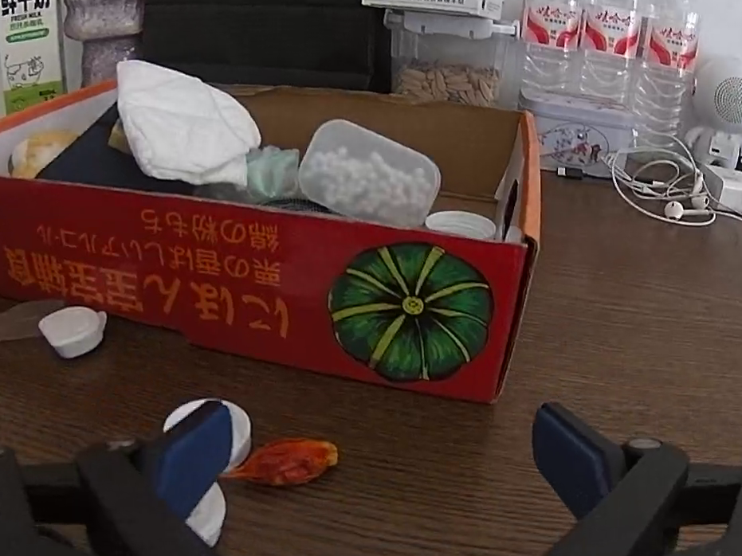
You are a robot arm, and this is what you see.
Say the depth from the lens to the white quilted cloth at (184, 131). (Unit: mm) Estimated at 276 mm.
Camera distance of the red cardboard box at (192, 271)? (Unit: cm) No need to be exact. It's about 23 cm away.
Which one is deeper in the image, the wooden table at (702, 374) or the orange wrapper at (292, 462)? It would be the wooden table.
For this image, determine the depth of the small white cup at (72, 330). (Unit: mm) The camera is 230 mm from the small white cup at (72, 330).
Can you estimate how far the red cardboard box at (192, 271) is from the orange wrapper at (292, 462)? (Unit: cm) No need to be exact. I'd say 9 cm.
